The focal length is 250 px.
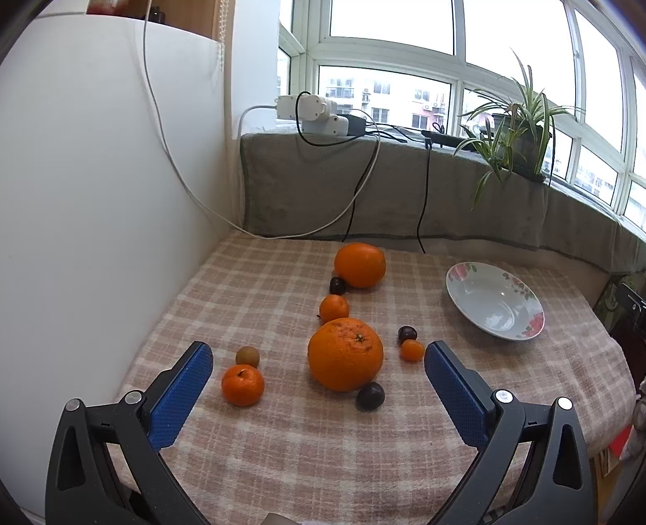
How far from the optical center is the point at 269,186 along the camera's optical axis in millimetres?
464

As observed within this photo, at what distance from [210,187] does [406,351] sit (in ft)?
1.296

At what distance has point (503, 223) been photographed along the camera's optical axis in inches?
16.78

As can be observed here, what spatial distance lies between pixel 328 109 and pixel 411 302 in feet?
1.140

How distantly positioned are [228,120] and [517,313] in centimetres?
60.6

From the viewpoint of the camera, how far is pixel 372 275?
348 millimetres

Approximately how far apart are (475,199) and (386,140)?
18.9 centimetres

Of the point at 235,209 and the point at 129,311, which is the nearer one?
the point at 129,311

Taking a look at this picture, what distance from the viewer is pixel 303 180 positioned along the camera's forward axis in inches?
17.74

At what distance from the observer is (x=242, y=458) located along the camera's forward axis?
16.0 cm

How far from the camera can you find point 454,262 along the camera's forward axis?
446mm

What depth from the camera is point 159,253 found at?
288 mm

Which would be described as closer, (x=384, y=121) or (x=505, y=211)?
(x=505, y=211)

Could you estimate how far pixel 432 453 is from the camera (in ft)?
0.536

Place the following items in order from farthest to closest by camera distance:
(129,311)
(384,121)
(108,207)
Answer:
(384,121), (129,311), (108,207)

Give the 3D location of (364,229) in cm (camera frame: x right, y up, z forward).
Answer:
(8.1, 6.5, 48.7)

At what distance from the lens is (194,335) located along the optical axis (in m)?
0.271

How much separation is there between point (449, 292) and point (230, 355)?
0.951ft

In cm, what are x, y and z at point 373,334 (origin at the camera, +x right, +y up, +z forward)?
(4.9, -7.0, 23.6)

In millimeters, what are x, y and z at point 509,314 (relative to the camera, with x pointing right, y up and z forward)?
(294, -80, 314)

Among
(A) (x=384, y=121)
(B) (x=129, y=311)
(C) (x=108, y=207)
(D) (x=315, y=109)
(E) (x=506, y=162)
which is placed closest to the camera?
(C) (x=108, y=207)

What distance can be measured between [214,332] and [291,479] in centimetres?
19.3
